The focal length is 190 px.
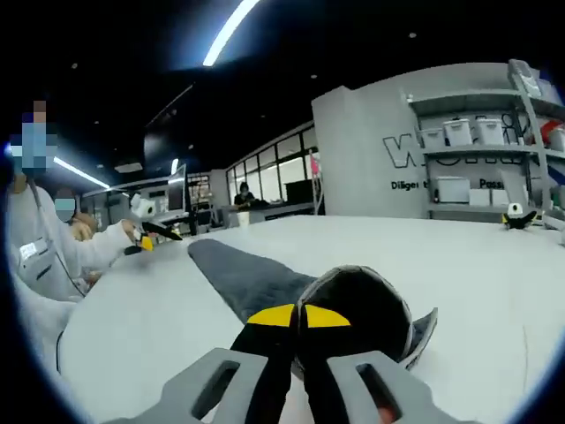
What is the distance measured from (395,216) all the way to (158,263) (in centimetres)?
263.6

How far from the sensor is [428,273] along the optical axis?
0.261 m

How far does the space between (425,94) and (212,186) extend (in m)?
6.318

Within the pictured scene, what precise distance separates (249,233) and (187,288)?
0.534 metres

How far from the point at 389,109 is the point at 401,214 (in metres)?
1.487

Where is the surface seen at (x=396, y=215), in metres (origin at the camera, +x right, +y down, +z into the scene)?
(1.434, -0.072, 2.306)

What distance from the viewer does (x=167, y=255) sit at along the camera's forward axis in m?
0.553

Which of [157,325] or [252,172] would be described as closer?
[157,325]

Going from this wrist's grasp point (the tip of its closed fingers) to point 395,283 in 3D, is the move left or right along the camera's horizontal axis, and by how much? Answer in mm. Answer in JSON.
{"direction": "right", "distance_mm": 155}

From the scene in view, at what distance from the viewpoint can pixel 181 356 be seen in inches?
5.35

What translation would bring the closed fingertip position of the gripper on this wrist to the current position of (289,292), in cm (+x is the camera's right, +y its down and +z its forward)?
(-1.7, 4.9, 12.8)

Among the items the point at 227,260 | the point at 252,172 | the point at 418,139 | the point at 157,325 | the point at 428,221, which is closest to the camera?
the point at 157,325

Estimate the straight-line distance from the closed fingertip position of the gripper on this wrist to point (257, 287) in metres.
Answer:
0.165

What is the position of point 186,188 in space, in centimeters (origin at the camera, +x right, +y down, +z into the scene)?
(-52.6, -15.7, 80.8)

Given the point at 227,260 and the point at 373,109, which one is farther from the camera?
the point at 373,109

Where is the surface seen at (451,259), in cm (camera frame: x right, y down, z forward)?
(33.5, 8.3, 28.3)

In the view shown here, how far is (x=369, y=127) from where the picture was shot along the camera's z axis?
2.323 m

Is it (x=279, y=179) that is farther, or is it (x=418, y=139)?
(x=279, y=179)

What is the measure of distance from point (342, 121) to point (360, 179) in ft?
3.194

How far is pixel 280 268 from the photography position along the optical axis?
34.6cm

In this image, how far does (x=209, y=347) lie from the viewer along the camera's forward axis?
15.9 cm

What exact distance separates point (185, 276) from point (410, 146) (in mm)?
2646

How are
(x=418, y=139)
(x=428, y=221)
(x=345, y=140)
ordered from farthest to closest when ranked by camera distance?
(x=345, y=140) → (x=418, y=139) → (x=428, y=221)

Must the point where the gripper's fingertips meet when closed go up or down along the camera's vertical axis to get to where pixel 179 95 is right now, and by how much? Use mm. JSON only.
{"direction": "up", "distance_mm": 703}

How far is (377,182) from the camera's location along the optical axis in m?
2.442

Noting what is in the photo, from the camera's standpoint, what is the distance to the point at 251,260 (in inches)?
16.04

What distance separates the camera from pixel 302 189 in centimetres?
406.3
